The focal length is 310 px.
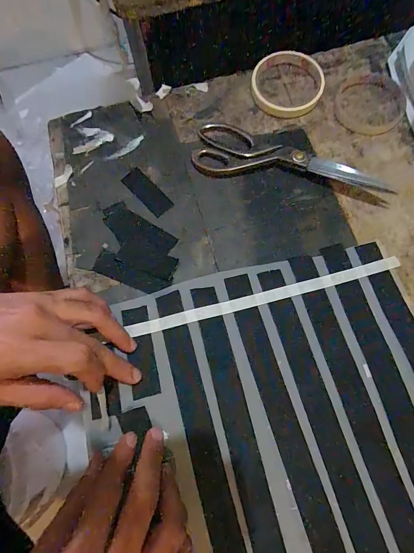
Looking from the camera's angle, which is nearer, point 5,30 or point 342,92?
point 342,92

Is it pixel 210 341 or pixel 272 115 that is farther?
pixel 272 115

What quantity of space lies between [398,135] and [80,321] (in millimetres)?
409

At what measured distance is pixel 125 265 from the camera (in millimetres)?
328

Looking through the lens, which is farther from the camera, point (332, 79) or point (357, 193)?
point (332, 79)

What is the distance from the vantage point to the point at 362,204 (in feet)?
1.154

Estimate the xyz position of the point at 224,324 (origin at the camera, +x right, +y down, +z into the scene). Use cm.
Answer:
(1.8, 4.7, 30.4)

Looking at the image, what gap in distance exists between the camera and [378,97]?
0.395m

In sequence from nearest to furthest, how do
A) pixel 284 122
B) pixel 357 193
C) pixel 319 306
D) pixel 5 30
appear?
pixel 319 306 < pixel 357 193 < pixel 284 122 < pixel 5 30

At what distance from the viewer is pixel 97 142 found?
1.240 feet

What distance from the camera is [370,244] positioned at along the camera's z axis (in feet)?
1.100

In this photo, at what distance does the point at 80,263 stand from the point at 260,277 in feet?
0.622

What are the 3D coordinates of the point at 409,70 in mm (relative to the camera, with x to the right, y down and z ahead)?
(252, -256, 386)

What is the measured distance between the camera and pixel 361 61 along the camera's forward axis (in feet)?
1.342

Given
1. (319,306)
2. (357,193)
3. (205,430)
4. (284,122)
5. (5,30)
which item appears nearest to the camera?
(205,430)

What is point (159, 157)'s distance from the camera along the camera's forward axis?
371 millimetres

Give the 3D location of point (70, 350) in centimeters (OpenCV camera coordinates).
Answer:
(-9.7, 5.2, 22.0)

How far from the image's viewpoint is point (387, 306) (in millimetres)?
312

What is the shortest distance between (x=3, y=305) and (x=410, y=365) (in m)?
0.363

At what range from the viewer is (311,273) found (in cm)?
32.4

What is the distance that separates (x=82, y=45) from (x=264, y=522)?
123.5cm

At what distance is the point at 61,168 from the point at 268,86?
279mm

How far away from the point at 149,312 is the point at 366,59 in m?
0.432
